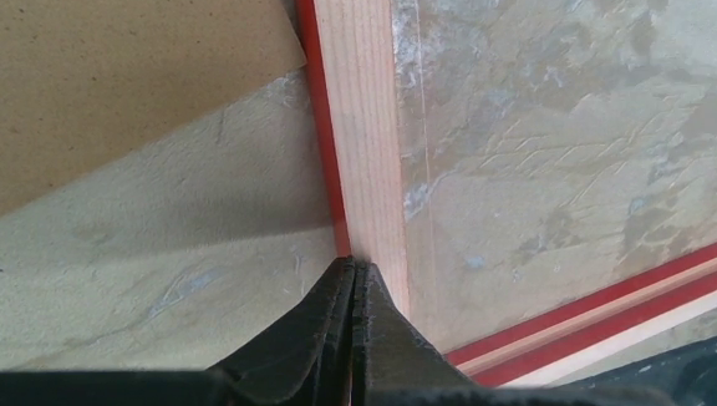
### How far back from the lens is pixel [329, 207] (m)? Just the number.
0.159

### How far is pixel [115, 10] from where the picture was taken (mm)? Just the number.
107

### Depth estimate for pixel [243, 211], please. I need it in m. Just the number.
0.149

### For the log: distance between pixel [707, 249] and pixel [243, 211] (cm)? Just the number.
23.3

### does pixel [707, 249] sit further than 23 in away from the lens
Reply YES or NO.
NO

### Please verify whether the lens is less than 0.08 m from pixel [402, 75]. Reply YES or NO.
NO

